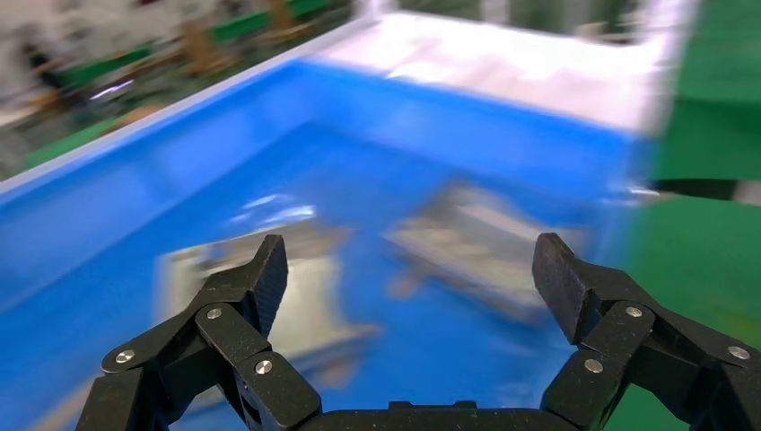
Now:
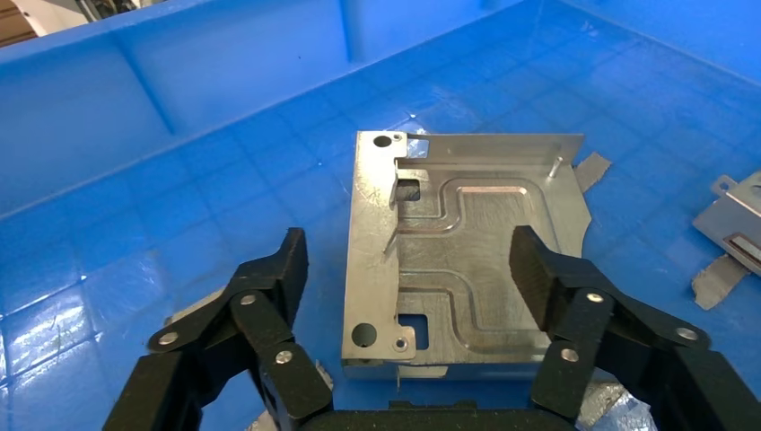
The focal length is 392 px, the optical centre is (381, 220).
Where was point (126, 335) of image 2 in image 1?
out of view
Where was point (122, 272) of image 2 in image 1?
out of view
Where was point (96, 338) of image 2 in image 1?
out of view
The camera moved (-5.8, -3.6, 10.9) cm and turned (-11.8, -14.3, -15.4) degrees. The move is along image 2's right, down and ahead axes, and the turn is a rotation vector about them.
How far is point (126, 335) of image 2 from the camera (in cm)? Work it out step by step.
Same point in image 1: out of view, so can't triangulate
Depth ≈ 22.1 cm
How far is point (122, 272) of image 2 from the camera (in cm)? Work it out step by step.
Same point in image 1: out of view, so can't triangulate
Depth ≈ 25.0 cm
